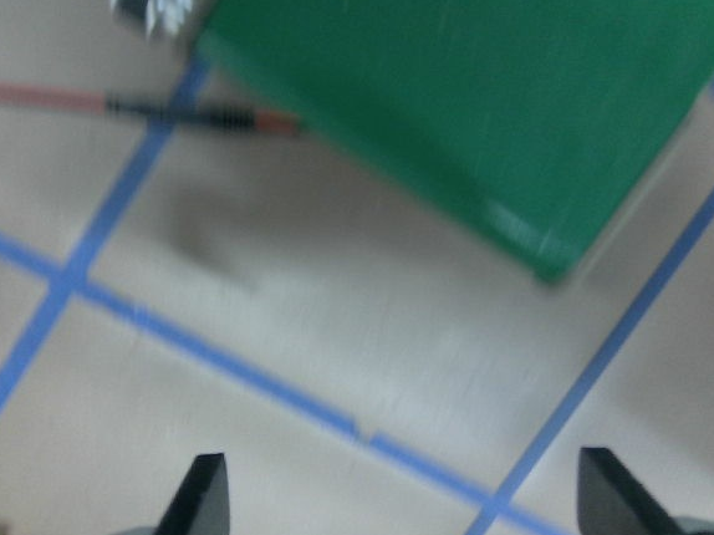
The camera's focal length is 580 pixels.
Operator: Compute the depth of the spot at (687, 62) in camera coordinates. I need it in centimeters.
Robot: Roughly 19.0 cm from the viewpoint.
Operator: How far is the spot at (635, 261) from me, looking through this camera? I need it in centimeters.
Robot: The spot at (635, 261) sits about 28.8 cm away.
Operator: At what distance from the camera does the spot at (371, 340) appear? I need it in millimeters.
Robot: The depth is 277 mm.
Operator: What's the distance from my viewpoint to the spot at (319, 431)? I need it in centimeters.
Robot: Maybe 28.3 cm.
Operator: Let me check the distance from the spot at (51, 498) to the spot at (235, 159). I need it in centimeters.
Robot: Looks like 18.1 cm.
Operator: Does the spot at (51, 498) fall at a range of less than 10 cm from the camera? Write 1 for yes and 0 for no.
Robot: 0
